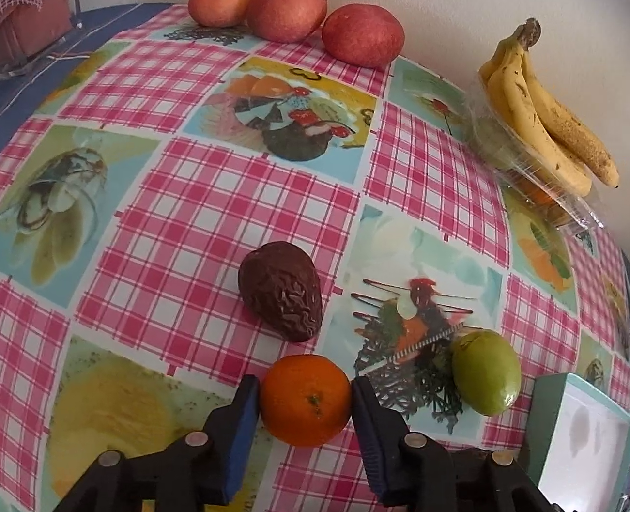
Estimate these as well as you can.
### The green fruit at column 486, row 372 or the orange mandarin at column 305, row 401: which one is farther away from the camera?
The green fruit sits farther back.

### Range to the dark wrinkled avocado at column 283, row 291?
Estimated at 11.5 centimetres.

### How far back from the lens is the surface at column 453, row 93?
That's 27.9 centimetres.

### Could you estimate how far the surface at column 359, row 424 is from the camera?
About 9.2 centimetres.

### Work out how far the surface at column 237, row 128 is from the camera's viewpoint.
Around 17.0 centimetres.

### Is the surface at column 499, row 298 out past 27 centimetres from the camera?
nope

